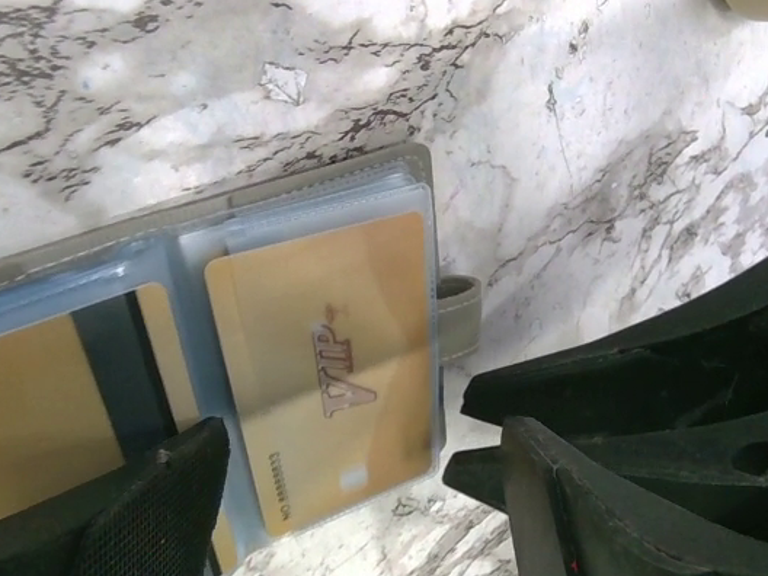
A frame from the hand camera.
the card holder near x=51, y=357 L/R of the gripper: left
the gold VIP card near x=322, y=298 along-axis offset from the fingertips: 25mm
